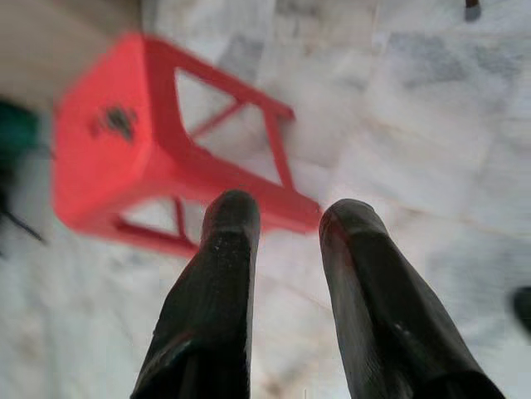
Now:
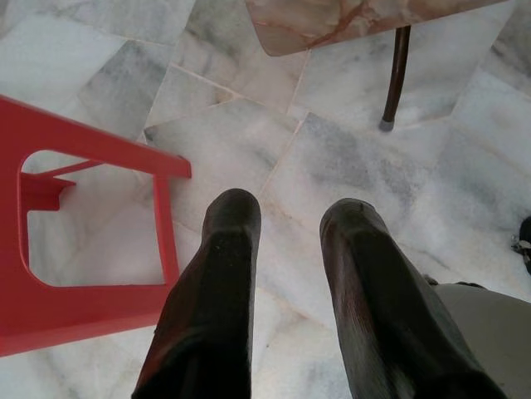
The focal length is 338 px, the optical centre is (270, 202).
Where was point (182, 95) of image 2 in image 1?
[279, 58]
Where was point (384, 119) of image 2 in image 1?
[468, 6]
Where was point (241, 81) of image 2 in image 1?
[326, 30]
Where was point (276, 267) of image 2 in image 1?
[382, 172]
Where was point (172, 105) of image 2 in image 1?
[272, 69]
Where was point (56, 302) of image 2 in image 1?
[200, 161]
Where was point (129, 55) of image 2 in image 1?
[235, 45]
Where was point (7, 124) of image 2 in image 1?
[162, 48]
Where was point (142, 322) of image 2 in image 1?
[265, 208]
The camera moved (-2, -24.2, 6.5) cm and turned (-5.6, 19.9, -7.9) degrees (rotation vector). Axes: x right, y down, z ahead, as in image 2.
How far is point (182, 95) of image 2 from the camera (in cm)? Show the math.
Same point in image 1: (279, 58)
Lens distortion: small
Corrected for the turn = (279, 58) rotated by (5.6, -19.9, 7.9) degrees = (180, 4)
Disparity in y = 4 - 95 = -91 px
Pixels from centre = 4 - 202 = -198 px
Depth = (focal length * move down - pixels from centre * move ahead) / disparity = (338 * (-24.2) - (-198) * 6.5) / (-91) = (-8179.6 - (-1287)) / (-91) = -6892.6 / (-91) = 75.7 cm
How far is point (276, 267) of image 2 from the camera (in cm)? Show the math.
Same point in image 1: (382, 172)
Lens distortion: small
Corrected for the turn = (382, 172) rotated by (5.6, -19.9, 7.9) degrees = (267, 148)
Disparity in y = 148 - 267 = -119 px
Pixels from centre = 148 - 202 = -54 px
Depth = (focal length * move down - pixels from centre * move ahead) / disparity = (338 * (-24.2) - (-54) * 6.5) / (-119) = (-8179.6 - (-351)) / (-119) = -7828.6 / (-119) = 65.8 cm
